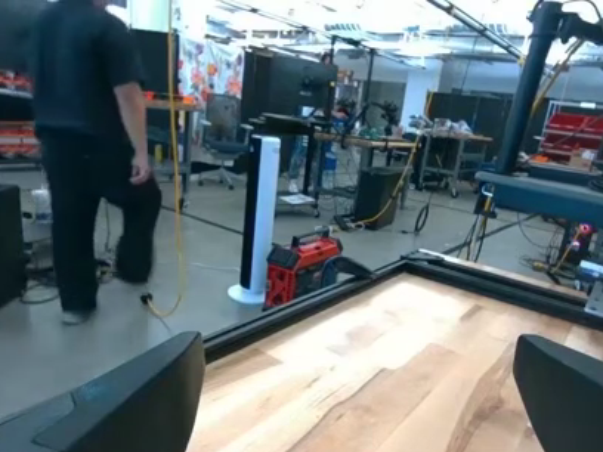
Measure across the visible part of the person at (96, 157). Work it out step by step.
Real size ≈ 40.9 cm
Edges: (45, 164), (147, 151)
Apparent size = √((147 − 45)² + (164 − 151)²) = 103 px
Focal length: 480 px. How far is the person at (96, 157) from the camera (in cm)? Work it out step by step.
Distance from the camera = focal length × real size / apparent size = 480 × 40.9 / 103 = 190.6 cm
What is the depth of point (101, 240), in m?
3.263
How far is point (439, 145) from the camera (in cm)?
520.2
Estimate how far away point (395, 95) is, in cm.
522.8
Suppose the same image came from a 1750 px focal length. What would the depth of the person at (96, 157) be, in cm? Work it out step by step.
Distance from the camera = focal length × real size / apparent size = 1750 × 40.9 / 103 = 694.9 cm
